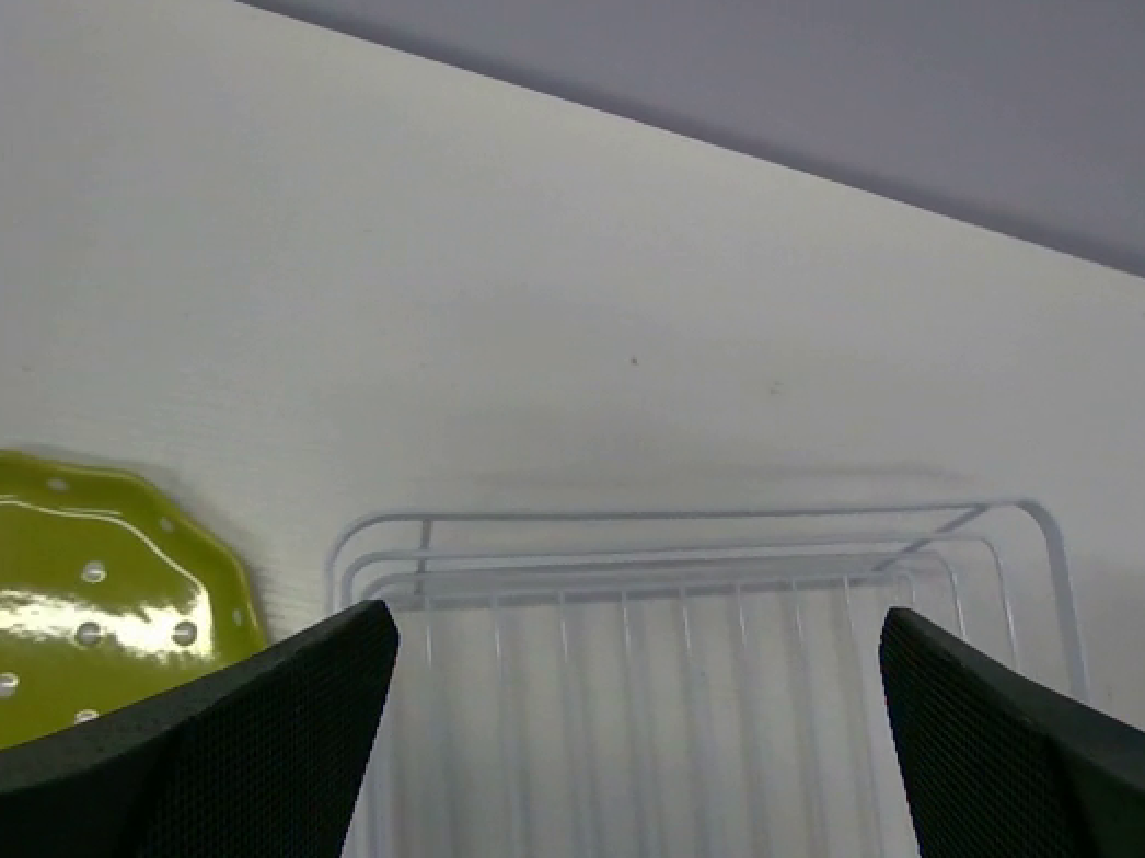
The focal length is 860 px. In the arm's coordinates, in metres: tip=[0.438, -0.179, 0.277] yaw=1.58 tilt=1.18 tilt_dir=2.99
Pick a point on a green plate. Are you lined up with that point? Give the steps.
Green plate: at (108, 600)
Where the gripper would land if it went straight down: (453, 699)
Gap right in the picture ≈ -0.139 m
Gap up in the picture ≈ 0.034 m
Picture right, in the arm's axes = (cos(yaw), sin(yaw)) = (cos(1.58), sin(1.58)) = (-0.009, 1.000)
Picture up, in the arm's axes = (-sin(yaw), cos(yaw)) = (-1.000, -0.009)
Move = gap right × picture right + gap up × picture up = -0.139 × (-0.009, 1.000) + 0.034 × (-1.000, -0.009) = (-0.033, -0.139) m
Target = tip + move = (0.438, -0.179) + (-0.033, -0.139) = (0.405, -0.318) m
Length of the move = √((-0.033)² + (-0.139)²) = 0.143 m
Lined up (within 0.02 m)? 0.143 ≥ 0.02, so no
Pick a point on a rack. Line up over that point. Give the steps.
Rack: at (633, 817)
Where the gripper would land if it went straight down: (453, 699)
Gap right in the picture ≈ 0.087 m
Gap up in the picture ≈ -0.052 m
Picture right, in the arm's axes = (cos(yaw), sin(yaw)) = (cos(1.58), sin(1.58)) = (-0.009, 1.000)
Picture up, in the arm's axes = (-sin(yaw), cos(yaw)) = (-1.000, -0.009)
Move = gap right × picture right + gap up × picture up = 0.087 × (-0.009, 1.000) + (-0.052) × (-1.000, -0.009) = (0.051, 0.087) m
Target = tip + move = (0.438, -0.179) + (0.051, 0.087) = (0.489, -0.092) m
Length of the move = √(0.051² + 0.087²) = 0.101 m
Lined up before moving (within 0.02 m)? 0.101 ≥ 0.02, so no
